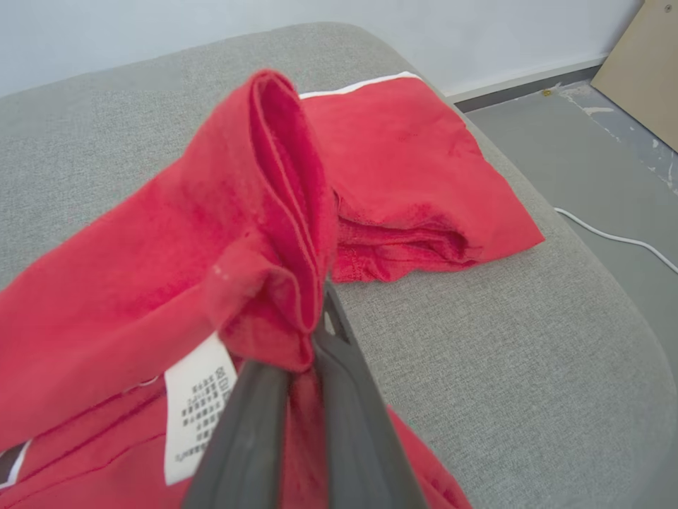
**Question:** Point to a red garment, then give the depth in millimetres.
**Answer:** (415, 162), 219 mm

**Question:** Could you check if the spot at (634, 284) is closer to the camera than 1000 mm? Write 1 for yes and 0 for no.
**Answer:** 1

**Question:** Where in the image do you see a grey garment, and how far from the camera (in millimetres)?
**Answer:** I can't find the grey garment in this picture.

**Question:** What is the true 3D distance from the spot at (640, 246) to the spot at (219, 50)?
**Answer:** 857 mm

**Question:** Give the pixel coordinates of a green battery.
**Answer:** I can't answer that: there isn't a green battery in the photo.

